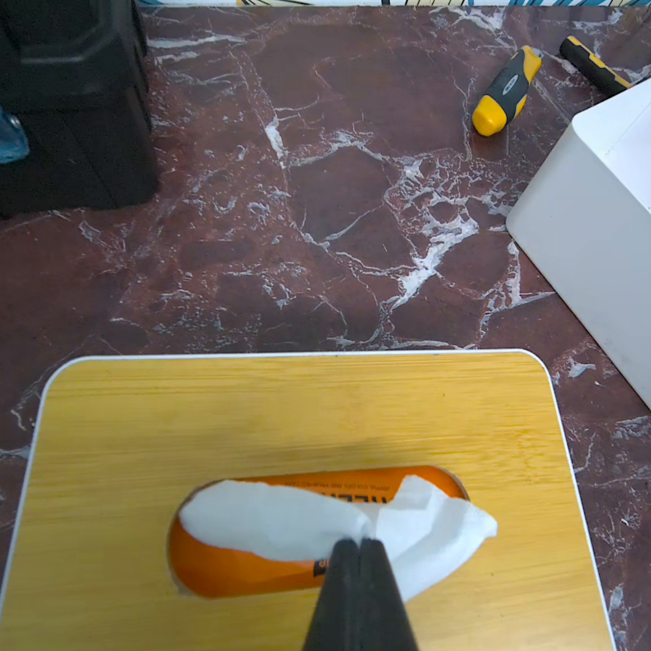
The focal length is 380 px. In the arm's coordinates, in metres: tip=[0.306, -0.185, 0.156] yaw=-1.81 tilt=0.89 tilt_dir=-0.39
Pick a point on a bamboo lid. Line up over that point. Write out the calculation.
Bamboo lid: pixel (295, 413)
Where the gripper would land: (310, 532)
Offset right in the picture ≈ -0.015 m
Offset up in the picture ≈ 0.044 m
Picture right, in the arm's axes = (cos(yaw), sin(yaw)) = (cos(-1.81), sin(-1.81)) = (-0.237, -0.972)
Picture up, in the arm's axes = (-sin(yaw), cos(yaw)) = (0.972, -0.237)
Move = offset right × picture right + offset up × picture up = -0.015 × (-0.237, -0.972) + 0.044 × (0.972, -0.237) = (0.046, 0.004) m
Goal = tip + move = (0.306, -0.185) + (0.046, 0.004) = (0.352, -0.181) m
Length of the move = √(0.046² + 0.004²) = 0.046 m
Lined up before moving (within 0.02 m)? 0.046 ≥ 0.02, so no
